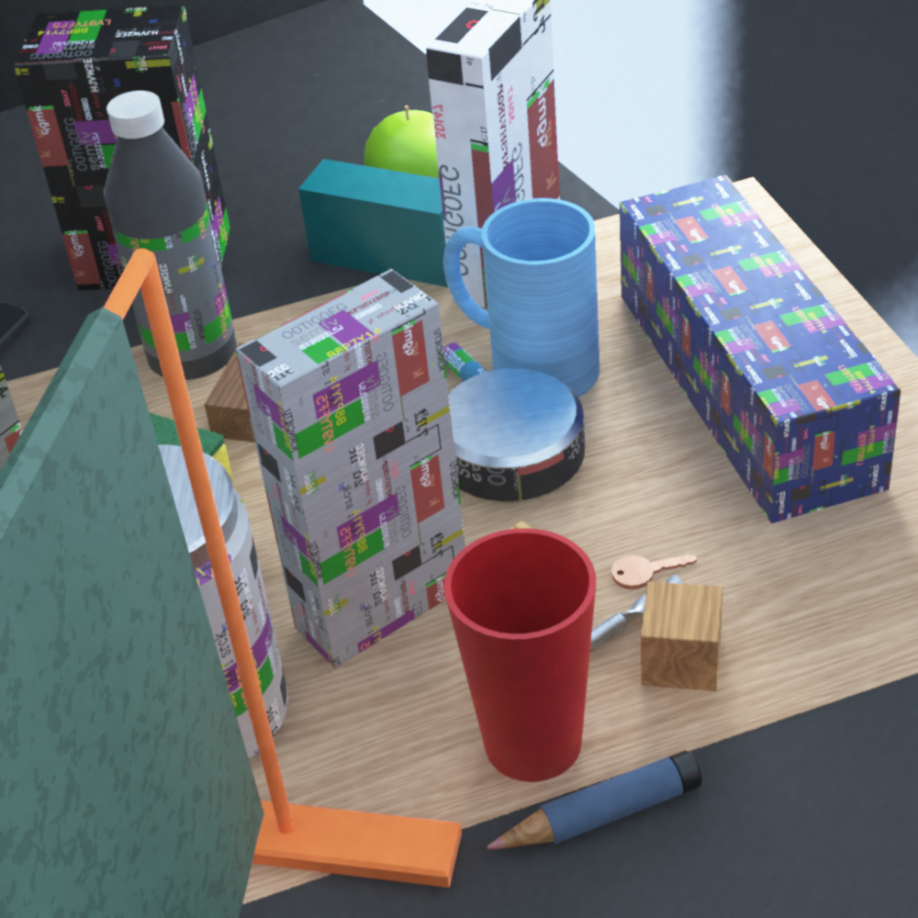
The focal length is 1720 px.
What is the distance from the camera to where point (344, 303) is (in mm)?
800

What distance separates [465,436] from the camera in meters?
0.961

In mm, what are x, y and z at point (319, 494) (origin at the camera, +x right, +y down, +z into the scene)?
(-66, 17, 812)

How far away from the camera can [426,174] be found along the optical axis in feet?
3.801

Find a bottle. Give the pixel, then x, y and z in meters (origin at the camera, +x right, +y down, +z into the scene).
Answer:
[171, 229], at (-0.168, -0.134, 1.000)

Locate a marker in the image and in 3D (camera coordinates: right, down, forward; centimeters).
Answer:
[606, 801], at (6.8, 15.9, 79.3)

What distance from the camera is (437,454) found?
851mm

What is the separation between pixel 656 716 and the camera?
2.782ft

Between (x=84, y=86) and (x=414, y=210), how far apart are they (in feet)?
0.710

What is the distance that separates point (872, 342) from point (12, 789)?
69.1 cm

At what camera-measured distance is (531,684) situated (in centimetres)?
76.5

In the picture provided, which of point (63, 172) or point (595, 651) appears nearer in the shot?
point (595, 651)

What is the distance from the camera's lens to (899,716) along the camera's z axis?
32.95 inches

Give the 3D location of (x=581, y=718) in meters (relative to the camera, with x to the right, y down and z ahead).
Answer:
(0.058, 0.123, 0.813)

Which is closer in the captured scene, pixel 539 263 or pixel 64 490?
pixel 64 490

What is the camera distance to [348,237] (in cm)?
113.0

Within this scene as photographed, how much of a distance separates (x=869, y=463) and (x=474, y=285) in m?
0.291

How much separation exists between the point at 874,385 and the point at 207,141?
1.567ft
